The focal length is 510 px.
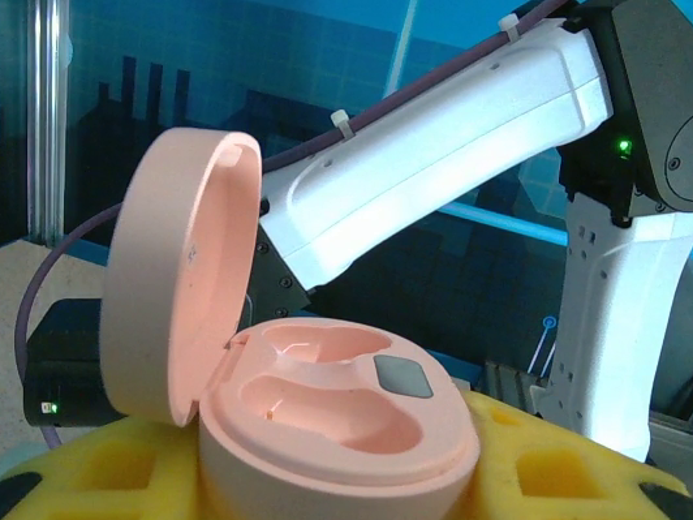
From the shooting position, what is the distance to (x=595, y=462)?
0.067 m

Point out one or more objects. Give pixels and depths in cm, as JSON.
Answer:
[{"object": "pocket", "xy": [304, 403], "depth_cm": 7.4}]

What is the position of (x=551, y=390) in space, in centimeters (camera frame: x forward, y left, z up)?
(38.3, -15.1, -9.6)

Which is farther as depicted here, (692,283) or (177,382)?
(692,283)

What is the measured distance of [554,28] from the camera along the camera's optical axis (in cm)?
24.5

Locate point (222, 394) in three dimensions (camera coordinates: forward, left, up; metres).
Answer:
(0.068, 0.017, -0.018)

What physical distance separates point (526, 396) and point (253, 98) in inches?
21.40

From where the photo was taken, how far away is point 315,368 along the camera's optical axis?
0.268 ft

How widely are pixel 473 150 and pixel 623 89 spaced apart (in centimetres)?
7.2

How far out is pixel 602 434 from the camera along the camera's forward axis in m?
0.353

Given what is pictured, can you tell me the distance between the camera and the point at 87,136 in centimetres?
75.8

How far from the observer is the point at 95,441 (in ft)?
0.222

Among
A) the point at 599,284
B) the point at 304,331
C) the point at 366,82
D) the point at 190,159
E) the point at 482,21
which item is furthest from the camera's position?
the point at 366,82

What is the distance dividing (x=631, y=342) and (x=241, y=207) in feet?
1.014

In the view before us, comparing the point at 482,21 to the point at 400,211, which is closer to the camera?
the point at 400,211

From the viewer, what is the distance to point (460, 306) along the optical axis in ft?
2.381

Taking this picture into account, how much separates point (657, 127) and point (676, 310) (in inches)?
20.88

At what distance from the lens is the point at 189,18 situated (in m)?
0.664
